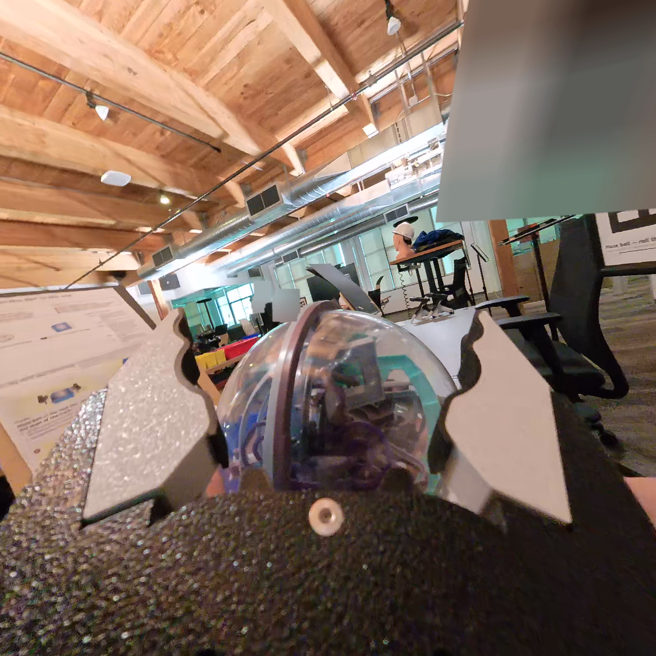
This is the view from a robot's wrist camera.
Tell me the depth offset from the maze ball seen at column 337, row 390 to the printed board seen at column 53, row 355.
0.38 metres
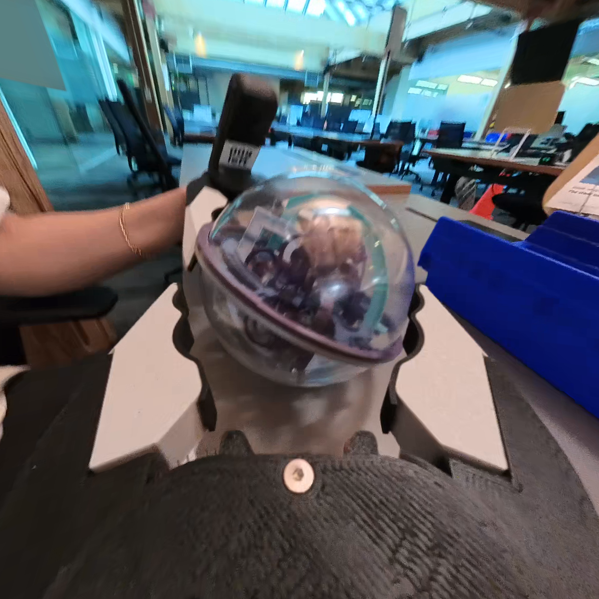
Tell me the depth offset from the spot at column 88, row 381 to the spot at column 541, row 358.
0.16 metres
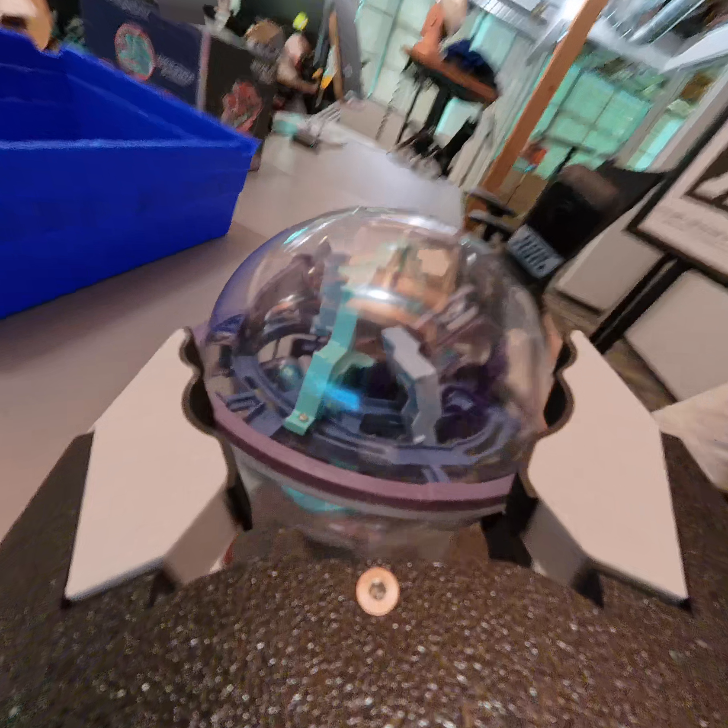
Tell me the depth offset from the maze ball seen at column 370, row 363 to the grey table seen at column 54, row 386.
0.07 metres
